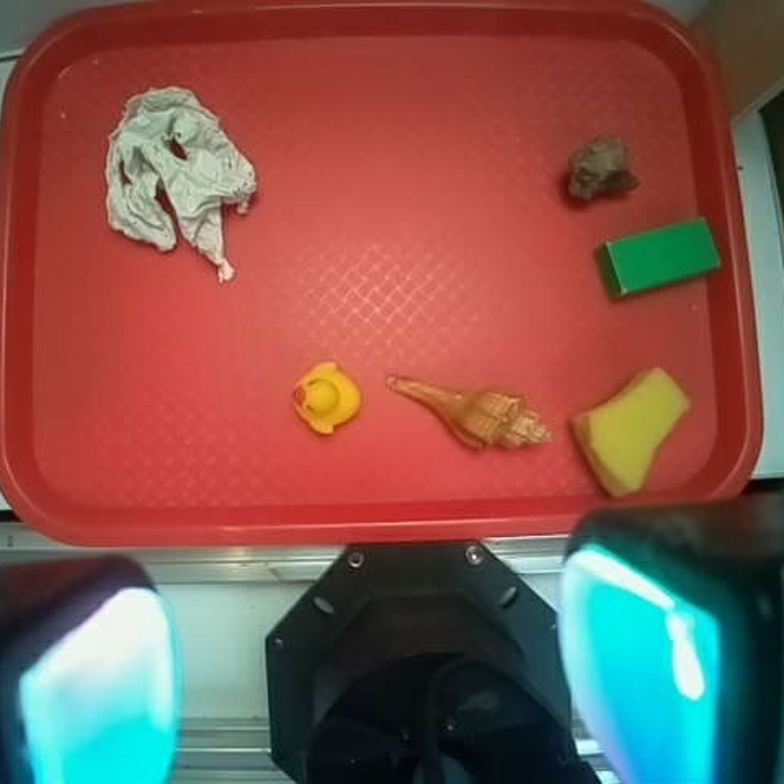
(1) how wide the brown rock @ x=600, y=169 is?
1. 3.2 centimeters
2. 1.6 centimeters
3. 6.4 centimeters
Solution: 1
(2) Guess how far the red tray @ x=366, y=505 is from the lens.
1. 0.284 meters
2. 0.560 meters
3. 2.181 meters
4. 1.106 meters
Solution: 1
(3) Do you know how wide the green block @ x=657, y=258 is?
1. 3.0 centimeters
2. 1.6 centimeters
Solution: 1
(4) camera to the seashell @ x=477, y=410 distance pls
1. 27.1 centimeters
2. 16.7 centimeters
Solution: 1
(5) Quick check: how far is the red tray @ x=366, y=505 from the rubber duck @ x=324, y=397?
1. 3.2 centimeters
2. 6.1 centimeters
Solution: 2
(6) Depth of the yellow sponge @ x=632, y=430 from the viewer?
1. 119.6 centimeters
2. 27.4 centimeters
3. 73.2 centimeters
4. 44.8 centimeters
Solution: 2
